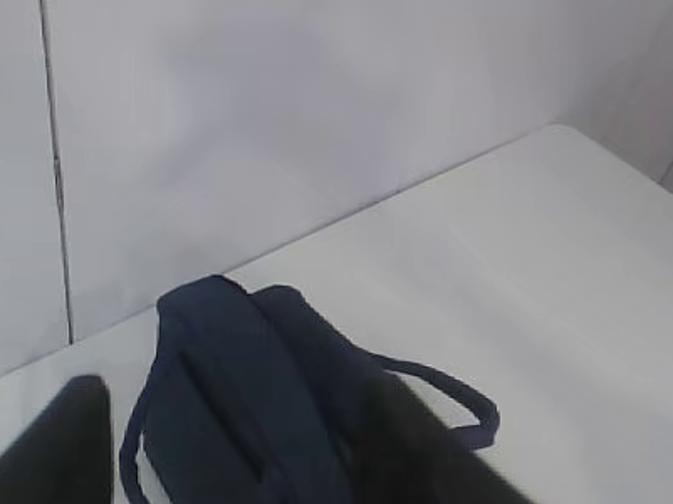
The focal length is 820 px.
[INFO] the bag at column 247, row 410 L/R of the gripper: right
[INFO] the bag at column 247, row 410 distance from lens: 458 millimeters
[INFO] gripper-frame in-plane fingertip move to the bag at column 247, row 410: 11 millimeters to the right; 190 millimeters down
